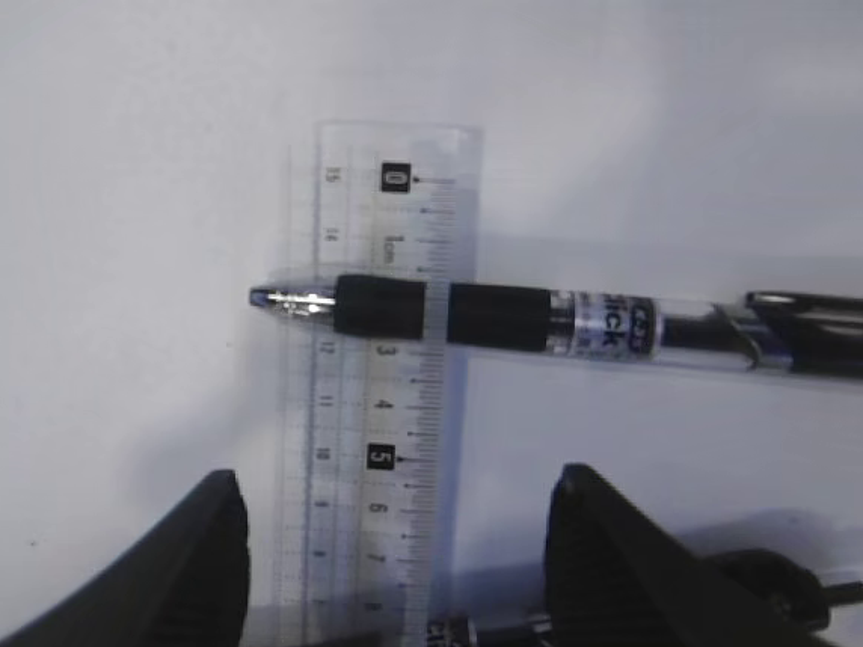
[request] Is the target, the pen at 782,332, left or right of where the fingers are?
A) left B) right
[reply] B) right
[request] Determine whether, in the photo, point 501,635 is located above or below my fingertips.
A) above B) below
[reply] B) below
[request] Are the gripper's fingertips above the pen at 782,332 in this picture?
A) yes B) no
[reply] B) no
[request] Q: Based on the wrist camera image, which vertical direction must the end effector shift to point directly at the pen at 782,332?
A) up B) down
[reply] A) up
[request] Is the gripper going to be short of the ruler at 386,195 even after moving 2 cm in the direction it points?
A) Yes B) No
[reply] A) Yes
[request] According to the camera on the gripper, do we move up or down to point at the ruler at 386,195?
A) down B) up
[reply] B) up
